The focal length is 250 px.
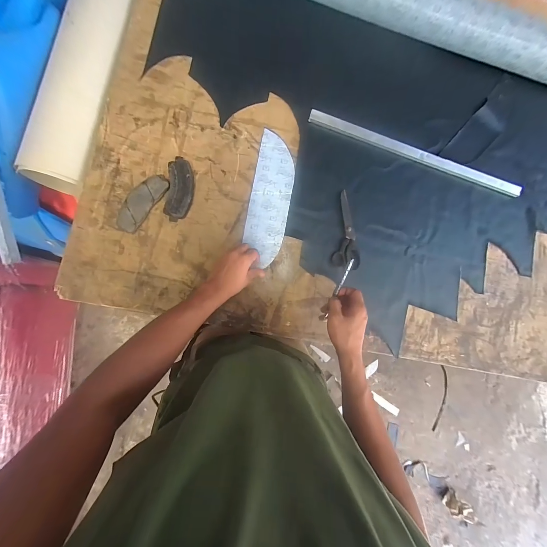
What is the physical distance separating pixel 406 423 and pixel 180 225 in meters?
1.774

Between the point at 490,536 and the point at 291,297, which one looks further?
the point at 490,536

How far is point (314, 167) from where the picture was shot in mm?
620

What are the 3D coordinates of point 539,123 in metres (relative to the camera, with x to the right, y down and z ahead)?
(0.802, -0.453, 0.753)

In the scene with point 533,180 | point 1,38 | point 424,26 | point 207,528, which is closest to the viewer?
point 207,528

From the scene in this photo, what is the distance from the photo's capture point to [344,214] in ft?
2.044

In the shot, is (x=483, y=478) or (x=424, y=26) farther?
(x=483, y=478)

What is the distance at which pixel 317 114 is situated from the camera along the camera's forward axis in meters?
0.633

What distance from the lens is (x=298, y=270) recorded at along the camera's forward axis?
23.76 inches

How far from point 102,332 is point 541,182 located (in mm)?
2018

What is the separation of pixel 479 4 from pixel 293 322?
3.008 feet

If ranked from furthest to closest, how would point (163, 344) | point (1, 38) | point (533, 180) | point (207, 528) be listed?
point (533, 180)
point (1, 38)
point (163, 344)
point (207, 528)

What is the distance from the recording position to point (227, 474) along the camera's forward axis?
0.617 feet

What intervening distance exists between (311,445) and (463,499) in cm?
209.1

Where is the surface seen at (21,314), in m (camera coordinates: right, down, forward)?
(-0.978, 0.157, 0.965)

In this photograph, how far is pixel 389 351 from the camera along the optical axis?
0.621 m

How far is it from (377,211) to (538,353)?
599 millimetres

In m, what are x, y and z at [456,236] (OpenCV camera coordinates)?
(0.497, -0.101, 0.676)

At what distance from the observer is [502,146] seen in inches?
29.00

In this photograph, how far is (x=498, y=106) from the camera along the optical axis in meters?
0.719

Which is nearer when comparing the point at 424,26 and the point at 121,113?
the point at 121,113

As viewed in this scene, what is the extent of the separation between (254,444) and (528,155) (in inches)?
41.23

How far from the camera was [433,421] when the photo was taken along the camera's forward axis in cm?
159.7
